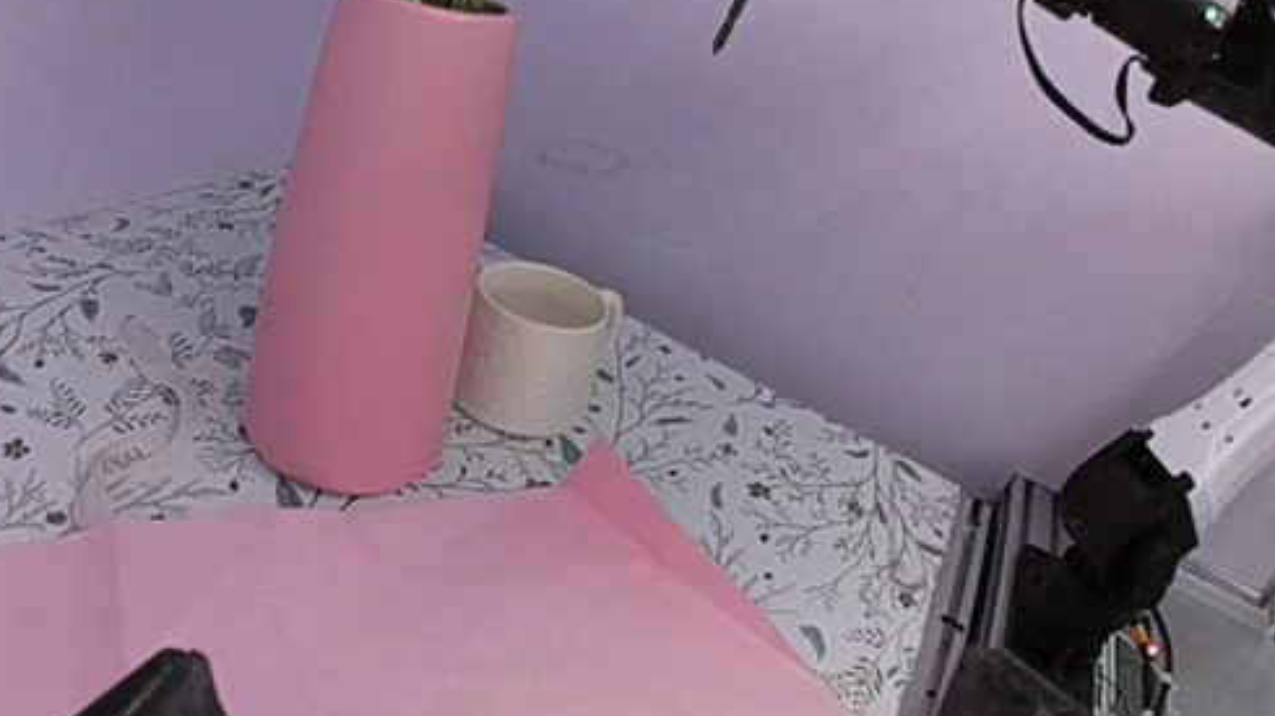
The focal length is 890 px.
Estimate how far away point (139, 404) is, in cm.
49.0
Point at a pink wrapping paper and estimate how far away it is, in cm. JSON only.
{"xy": [511, 696], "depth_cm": 38.4}
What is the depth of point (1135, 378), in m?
0.640
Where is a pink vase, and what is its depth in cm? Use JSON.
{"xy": [370, 272], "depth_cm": 41.9}
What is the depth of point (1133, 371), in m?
0.641
